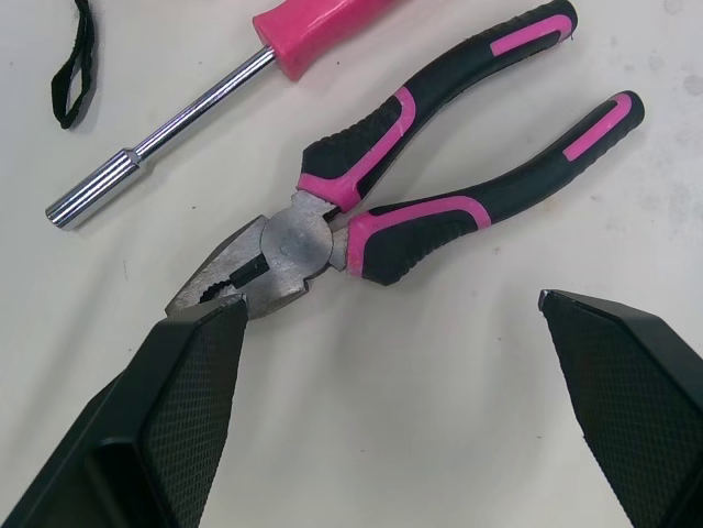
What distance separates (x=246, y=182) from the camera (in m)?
0.148

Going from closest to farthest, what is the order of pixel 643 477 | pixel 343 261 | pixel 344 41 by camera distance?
pixel 643 477 → pixel 343 261 → pixel 344 41

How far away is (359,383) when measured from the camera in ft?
0.458

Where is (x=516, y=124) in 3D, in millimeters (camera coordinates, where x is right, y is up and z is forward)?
(56, 49, 149)

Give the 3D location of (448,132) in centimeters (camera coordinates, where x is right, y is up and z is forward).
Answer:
(3.2, 4.6, 14.8)

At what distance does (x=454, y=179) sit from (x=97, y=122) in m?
0.127

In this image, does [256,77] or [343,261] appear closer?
[343,261]

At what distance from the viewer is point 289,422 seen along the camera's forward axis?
0.453ft

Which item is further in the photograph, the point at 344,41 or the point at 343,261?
the point at 344,41

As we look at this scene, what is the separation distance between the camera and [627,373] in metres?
0.070

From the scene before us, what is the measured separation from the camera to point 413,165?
5.79 inches

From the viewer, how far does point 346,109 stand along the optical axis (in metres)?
0.150

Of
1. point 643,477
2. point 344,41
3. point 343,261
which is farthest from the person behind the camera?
point 344,41

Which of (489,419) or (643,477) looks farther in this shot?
(489,419)

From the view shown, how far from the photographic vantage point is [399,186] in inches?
5.75

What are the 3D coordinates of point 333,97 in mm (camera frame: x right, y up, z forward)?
(-8, 59, 150)

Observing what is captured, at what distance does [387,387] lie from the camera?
139mm

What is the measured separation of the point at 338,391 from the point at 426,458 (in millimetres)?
35

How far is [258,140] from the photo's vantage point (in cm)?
15.0

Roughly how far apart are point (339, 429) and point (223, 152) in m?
0.101

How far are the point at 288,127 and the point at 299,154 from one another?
12 millimetres

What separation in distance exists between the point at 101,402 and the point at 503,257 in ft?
0.396

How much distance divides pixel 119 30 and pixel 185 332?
0.462 feet
